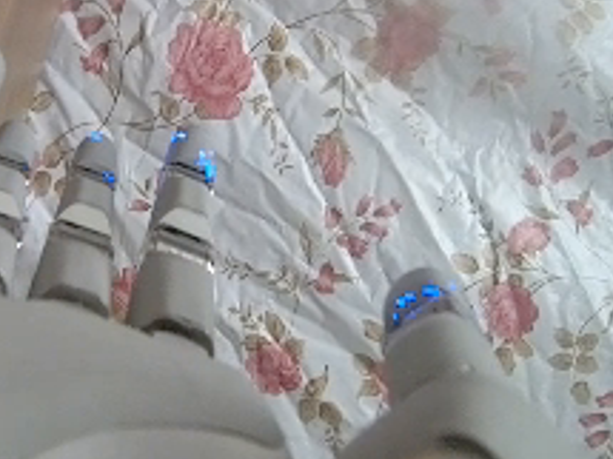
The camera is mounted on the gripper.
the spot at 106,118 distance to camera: 20.7 inches
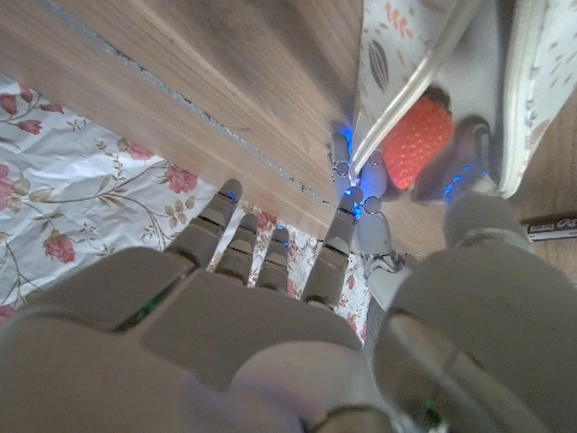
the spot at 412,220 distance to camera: 14.9 inches
